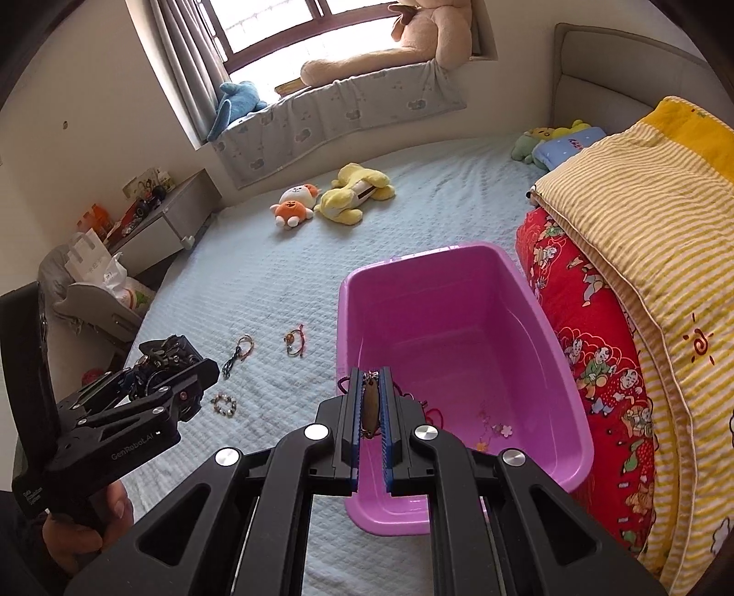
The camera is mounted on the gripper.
How far away from the viewer does the spot at x=407, y=146 sit? [centimetres] Reply in plain English.
Answer: The picture puts the spot at x=407, y=146 at a depth of 111.2 cm.
Depth difference? the spot at x=316, y=155 vs. the spot at x=188, y=279. [centimetres] Reply in plain English.
Answer: Measured from the camera, the spot at x=316, y=155 sits behind the spot at x=188, y=279 by 18.1 cm.
How distant is the spot at x=316, y=155 from the spot at x=453, y=237? [centimetres] Reply in plain English.
Answer: Straight-line distance, the spot at x=453, y=237 to the spot at x=316, y=155: 82.7 cm.
what's the real distance the spot at x=407, y=146 to the spot at x=255, y=84
[centimetres] Reply in plain English.
Answer: Going straight from the spot at x=407, y=146 to the spot at x=255, y=84 covers 105.2 cm.
Does the spot at x=290, y=135 lie farther from the camera than the spot at x=453, y=237? Reply YES or NO.
Answer: YES
